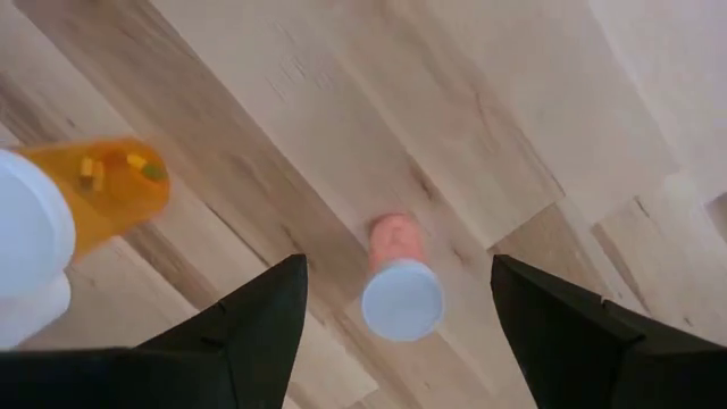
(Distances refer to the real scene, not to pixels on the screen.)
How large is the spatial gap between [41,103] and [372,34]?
5.76 inches

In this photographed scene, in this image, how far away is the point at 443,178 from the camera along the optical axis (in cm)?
16.5

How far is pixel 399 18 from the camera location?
14.8cm

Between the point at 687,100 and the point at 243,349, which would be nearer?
the point at 243,349

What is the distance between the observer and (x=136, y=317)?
7.36 inches

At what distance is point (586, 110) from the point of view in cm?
15.6

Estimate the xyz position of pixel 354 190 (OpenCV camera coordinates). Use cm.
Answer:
(-0.6, -0.7, 16.7)

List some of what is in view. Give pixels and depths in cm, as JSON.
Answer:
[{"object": "white cap", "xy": [401, 300], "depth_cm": 11.4}, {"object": "orange bottle", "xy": [108, 186], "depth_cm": 13.8}]

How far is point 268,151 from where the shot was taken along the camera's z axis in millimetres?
163

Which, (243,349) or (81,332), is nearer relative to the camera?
(243,349)

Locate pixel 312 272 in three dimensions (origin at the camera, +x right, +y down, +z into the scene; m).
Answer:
(-0.027, 0.032, 0.179)

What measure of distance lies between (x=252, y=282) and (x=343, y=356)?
0.402ft

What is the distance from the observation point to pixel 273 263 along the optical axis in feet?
0.583

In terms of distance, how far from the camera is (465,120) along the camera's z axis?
158mm

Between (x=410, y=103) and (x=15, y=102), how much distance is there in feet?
0.562

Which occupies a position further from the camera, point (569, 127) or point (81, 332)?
point (81, 332)

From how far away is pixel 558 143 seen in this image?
0.160m

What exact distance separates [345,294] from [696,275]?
0.558ft
